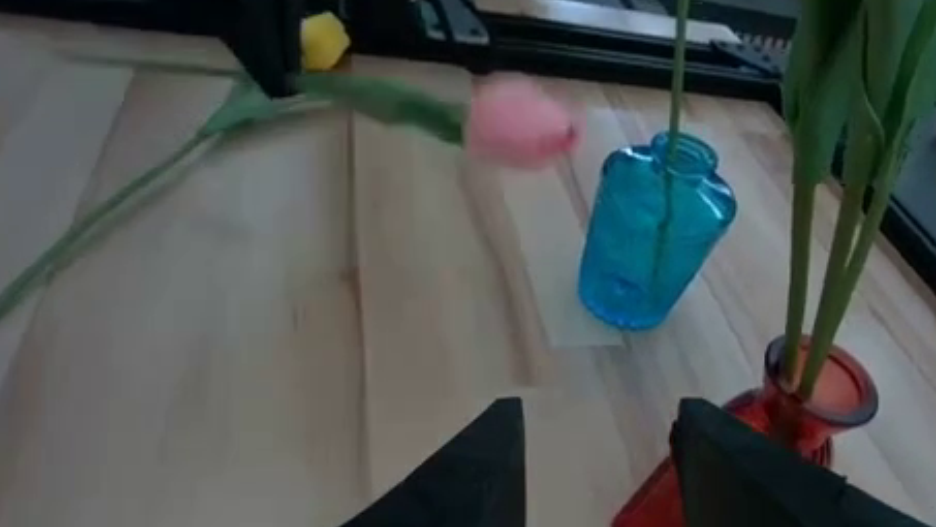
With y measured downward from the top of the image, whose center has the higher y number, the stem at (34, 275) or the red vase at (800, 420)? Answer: the red vase
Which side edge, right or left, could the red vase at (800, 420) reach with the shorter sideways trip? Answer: right
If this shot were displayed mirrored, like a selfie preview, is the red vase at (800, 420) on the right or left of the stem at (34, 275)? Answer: left
